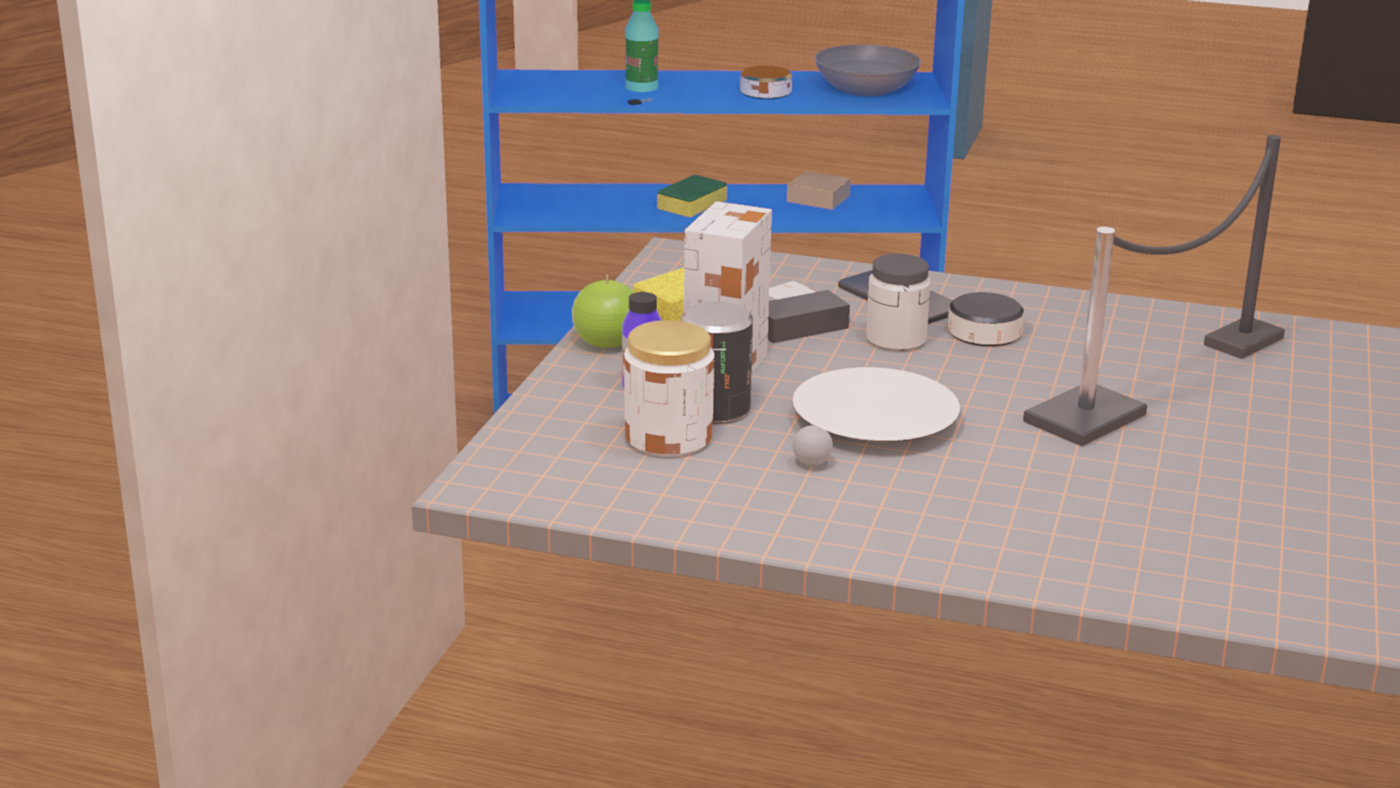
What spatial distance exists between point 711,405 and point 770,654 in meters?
0.933

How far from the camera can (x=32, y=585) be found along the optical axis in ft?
9.661

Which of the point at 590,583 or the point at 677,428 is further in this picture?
the point at 590,583

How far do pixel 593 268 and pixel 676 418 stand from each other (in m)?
2.241

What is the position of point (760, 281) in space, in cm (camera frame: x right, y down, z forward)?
(6.5, -12.2, 209.7)

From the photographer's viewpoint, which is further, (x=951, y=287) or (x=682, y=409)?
(x=951, y=287)

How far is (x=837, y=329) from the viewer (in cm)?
223.2

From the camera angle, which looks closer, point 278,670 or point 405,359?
point 278,670

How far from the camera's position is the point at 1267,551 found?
5.876ft

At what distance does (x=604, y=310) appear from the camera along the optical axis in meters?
2.135

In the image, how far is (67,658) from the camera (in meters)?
2.768

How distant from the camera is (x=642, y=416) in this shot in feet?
6.323

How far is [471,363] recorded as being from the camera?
3.690 metres

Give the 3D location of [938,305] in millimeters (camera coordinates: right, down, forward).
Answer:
(281, -104, 2283)

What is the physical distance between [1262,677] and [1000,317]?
0.892 meters

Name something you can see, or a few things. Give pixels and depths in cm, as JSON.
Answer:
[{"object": "can", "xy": [985, 319], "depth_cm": 218.3}, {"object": "jar", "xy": [898, 302], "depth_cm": 215.1}]

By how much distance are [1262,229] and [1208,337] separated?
13.7 centimetres

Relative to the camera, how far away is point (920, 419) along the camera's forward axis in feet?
6.625
